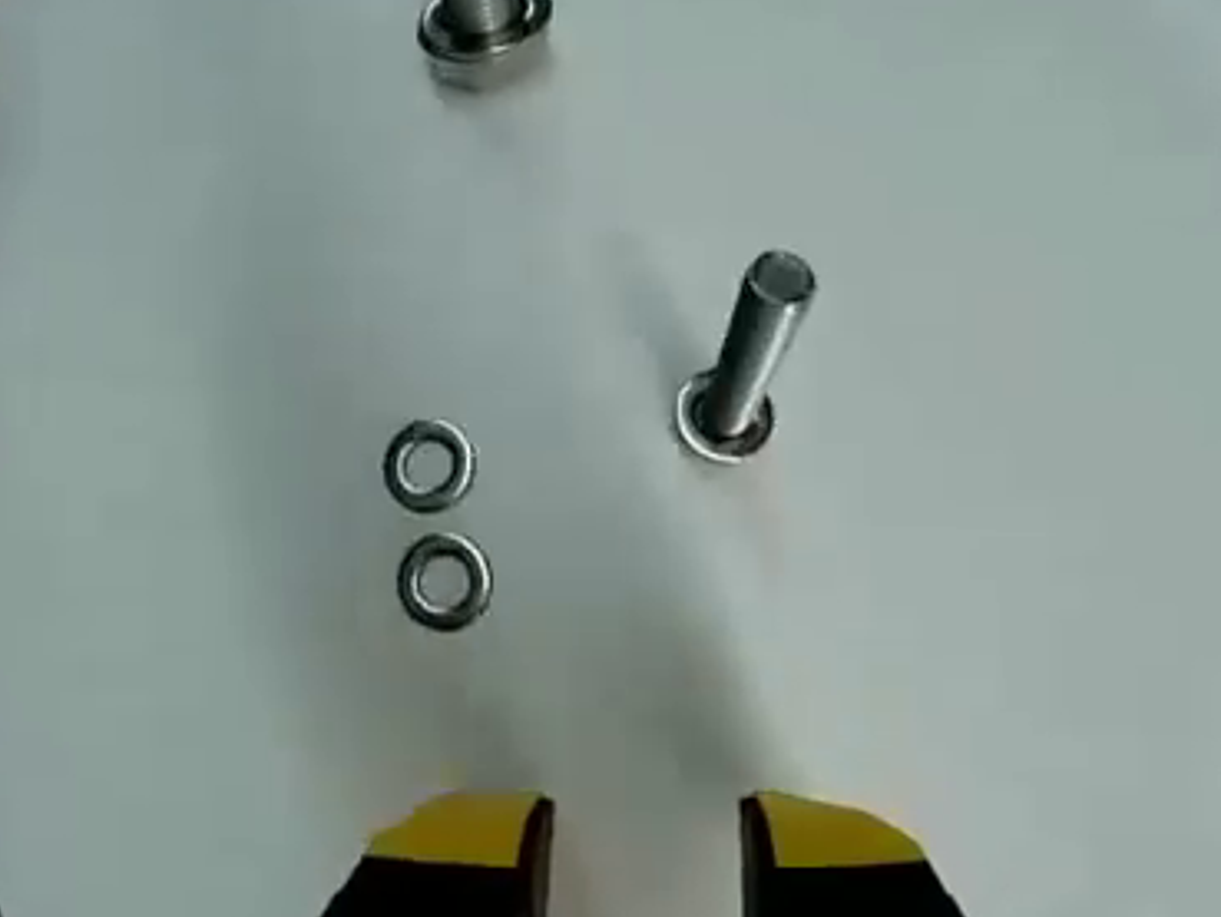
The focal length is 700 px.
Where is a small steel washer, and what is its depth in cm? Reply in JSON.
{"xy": [458, 547], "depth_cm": 13.9}
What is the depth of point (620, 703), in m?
0.13
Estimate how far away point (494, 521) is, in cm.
14.0
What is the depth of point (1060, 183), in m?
0.16
